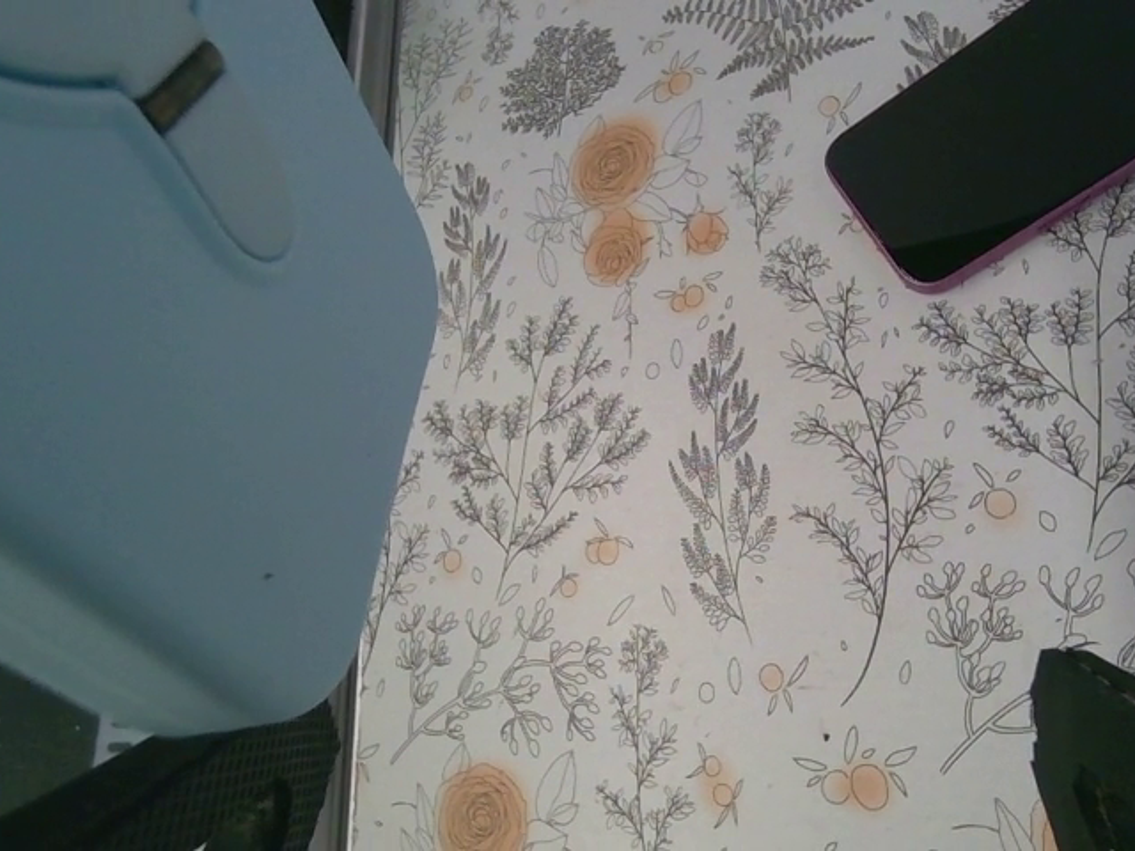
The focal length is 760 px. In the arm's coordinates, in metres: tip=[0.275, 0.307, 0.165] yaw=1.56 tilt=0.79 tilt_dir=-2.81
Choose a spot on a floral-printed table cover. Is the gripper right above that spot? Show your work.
Floral-printed table cover: at (768, 532)
Where the gripper would land: (859, 679)
Gap right in the image ~ -0.027 m
Gap up in the image ~ 0.047 m
Image right, in the arm's axes = (cos(yaw), sin(yaw)) = (cos(1.56), sin(1.56)) = (0.011, 1.000)
Image up, in the arm's axes = (-sin(yaw), cos(yaw)) = (-1.000, 0.011)
Move = gap right * image right + gap up * image up = -0.027 * (0.011, 1.000) + 0.047 * (-1.000, 0.011) = (-0.047, -0.026) m
Target = tip + move = (0.275, 0.307) + (-0.047, -0.026) = (0.228, 0.281) m
Distance to move = sqrt((-0.047)**2 + (-0.026)**2) = 0.054 m
Lined up (within 0.02 m)? 0.054 >= 0.02, so no
